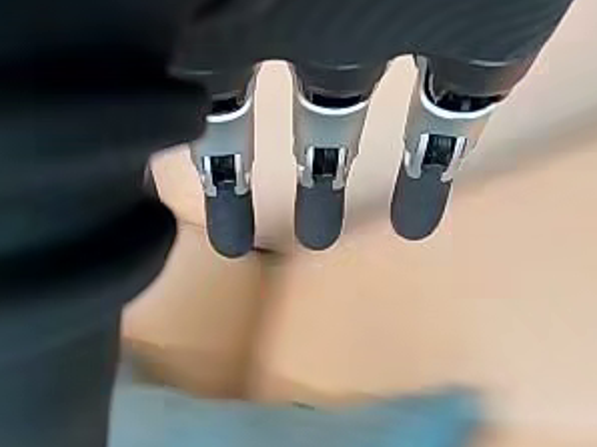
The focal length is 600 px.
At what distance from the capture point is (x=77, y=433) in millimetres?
65

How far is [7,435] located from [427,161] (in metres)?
0.123

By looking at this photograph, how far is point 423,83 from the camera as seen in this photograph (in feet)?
0.459

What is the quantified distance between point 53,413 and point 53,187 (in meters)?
0.025

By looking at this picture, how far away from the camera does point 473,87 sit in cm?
12.4

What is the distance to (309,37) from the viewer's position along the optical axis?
3.14 inches

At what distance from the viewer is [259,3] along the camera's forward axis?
70 millimetres

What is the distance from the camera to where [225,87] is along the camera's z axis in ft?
0.326

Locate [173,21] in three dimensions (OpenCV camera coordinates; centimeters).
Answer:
(-1.2, -1.9, 6.0)

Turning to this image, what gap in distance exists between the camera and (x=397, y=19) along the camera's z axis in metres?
0.081

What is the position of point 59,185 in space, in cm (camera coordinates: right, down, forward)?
(-2.2, -0.3, 5.5)

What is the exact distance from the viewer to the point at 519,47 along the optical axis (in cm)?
9.1

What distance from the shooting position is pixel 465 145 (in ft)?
0.510

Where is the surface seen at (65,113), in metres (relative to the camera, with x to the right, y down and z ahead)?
(-0.020, -0.009, 0.052)
